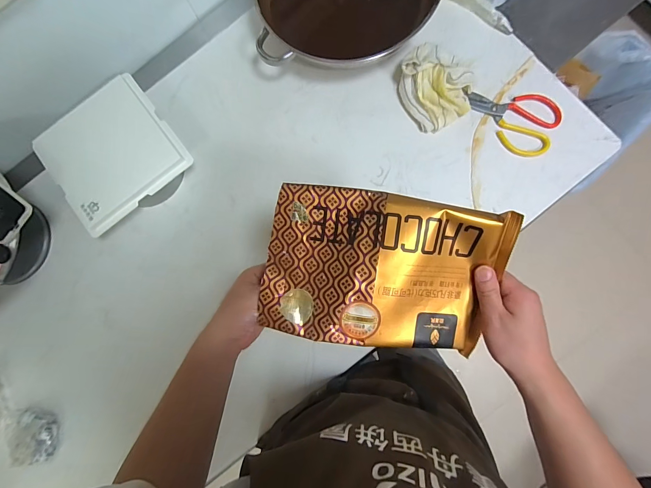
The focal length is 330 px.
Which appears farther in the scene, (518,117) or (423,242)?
(518,117)

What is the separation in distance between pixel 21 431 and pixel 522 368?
88.2 centimetres

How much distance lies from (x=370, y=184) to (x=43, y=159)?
25.98 inches

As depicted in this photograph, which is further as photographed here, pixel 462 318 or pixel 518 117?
pixel 518 117

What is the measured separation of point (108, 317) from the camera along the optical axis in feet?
2.192

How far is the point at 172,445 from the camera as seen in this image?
0.376m

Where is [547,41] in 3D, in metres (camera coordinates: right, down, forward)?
(0.467, -0.427, 0.680)

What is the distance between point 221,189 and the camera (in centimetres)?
65.9

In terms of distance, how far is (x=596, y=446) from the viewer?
32.1cm

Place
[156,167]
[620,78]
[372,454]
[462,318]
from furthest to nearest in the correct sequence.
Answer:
[620,78], [156,167], [462,318], [372,454]

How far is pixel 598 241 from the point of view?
4.802 feet

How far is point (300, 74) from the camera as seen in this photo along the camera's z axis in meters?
0.679

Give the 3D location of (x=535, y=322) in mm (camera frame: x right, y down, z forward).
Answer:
(226, 84, 356)

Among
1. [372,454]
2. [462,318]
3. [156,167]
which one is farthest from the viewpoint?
[156,167]

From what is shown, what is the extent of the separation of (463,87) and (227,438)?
2.591 feet

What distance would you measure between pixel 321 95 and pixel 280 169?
0.581ft

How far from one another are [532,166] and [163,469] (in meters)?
0.747

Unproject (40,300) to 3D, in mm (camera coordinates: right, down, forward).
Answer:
(-605, 119, 687)

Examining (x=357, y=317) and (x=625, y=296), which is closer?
(x=357, y=317)

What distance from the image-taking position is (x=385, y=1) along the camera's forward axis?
68.5cm

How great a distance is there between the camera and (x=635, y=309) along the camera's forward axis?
1407 millimetres

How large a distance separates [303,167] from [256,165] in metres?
0.096

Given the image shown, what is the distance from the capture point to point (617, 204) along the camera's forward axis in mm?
1455
